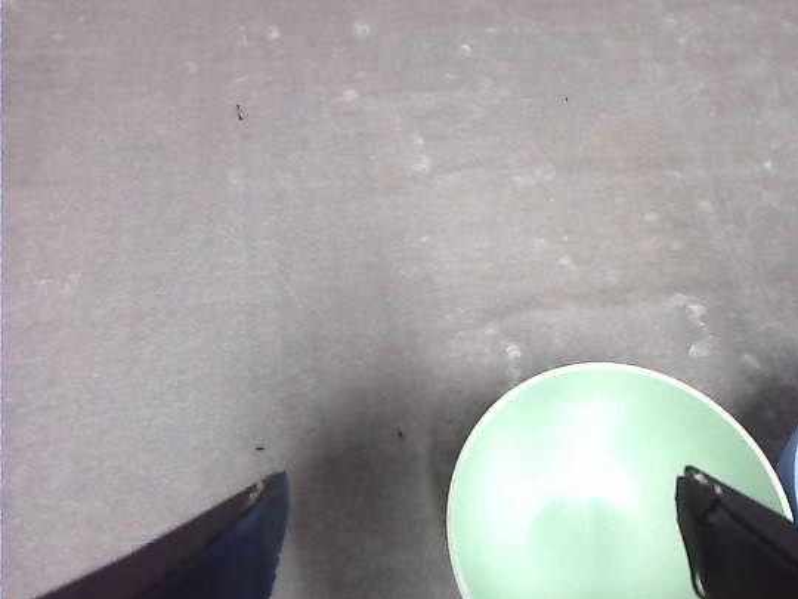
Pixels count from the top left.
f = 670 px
The approach-axis offset between the TCP and the green bowl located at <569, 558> is 17 centimeters.
The lateral offset of the green bowl from the gripper fingertips is 4 centimeters to the right.
The gripper, to aim squarely at the green bowl, must move in the image down.
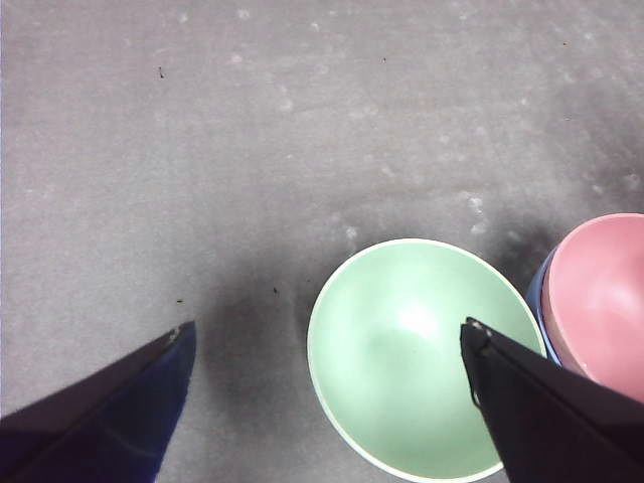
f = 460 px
The approach-axis offset between the TCP and the green bowl located at <392, 387> is 16 centimeters.
The lateral offset of the red bowl located at <594, 284> from the gripper fingertips is 21 centimeters to the right.
The gripper, to aim squarely at the green bowl located at <392, 387>, must move in the image down.
